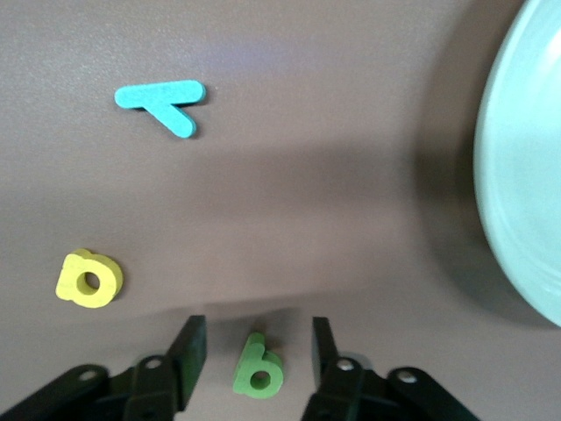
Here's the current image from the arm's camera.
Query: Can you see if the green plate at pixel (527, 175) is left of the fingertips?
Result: No
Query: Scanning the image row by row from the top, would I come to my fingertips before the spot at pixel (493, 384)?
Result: Yes
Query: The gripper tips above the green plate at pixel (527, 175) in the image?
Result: No
